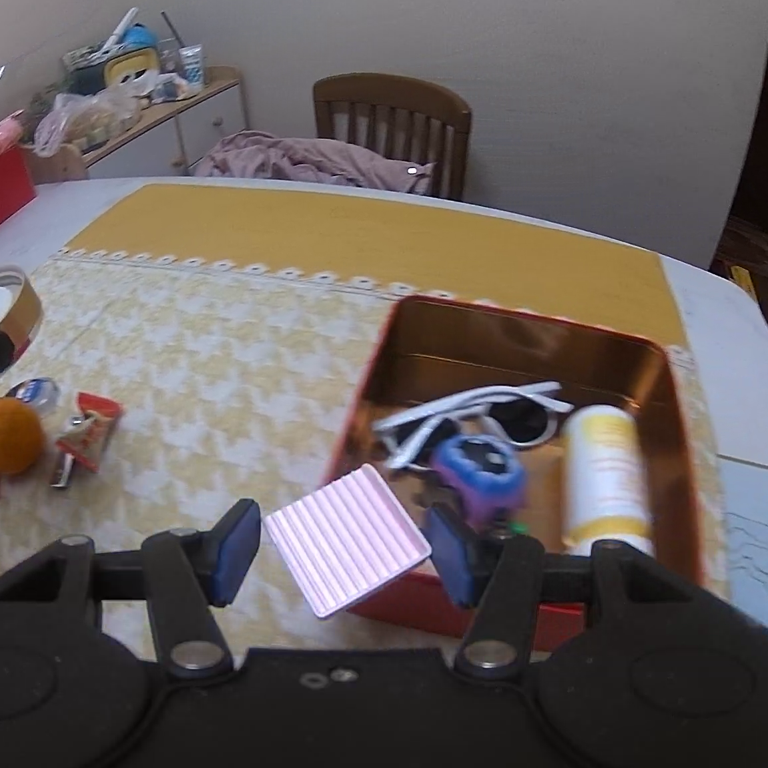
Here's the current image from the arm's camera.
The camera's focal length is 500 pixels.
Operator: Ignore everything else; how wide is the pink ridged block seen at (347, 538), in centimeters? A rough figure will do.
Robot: Just about 4 centimeters.
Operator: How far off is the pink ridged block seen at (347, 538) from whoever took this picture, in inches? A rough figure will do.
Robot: 6 inches from the camera.
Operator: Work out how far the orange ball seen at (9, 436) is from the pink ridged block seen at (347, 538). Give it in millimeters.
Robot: It's about 259 millimeters.
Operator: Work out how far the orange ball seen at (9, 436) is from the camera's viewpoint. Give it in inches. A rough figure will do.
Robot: Looks like 11 inches.
